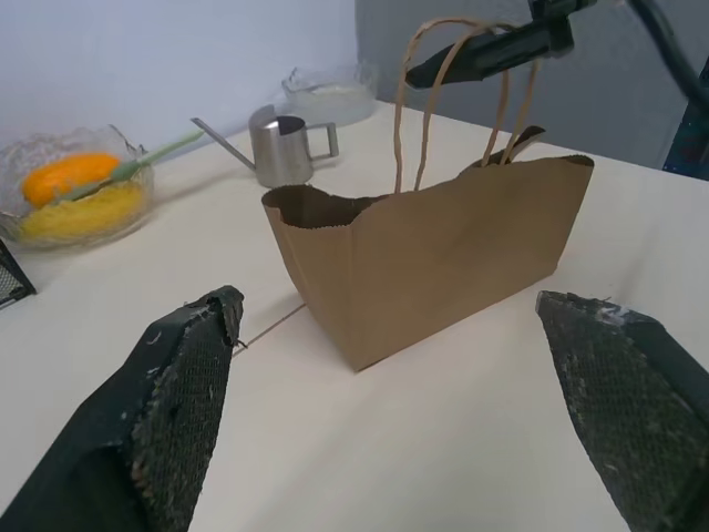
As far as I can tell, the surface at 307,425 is 11.4 in from the camera.
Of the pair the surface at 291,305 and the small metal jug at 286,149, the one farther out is the small metal jug at 286,149.
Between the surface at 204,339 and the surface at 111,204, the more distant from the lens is the surface at 111,204.
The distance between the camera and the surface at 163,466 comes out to 2.5 in.
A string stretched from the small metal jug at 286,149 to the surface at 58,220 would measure 10.3 in.
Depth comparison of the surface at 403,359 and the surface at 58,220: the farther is the surface at 58,220.
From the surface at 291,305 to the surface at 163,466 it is 12.5 in.
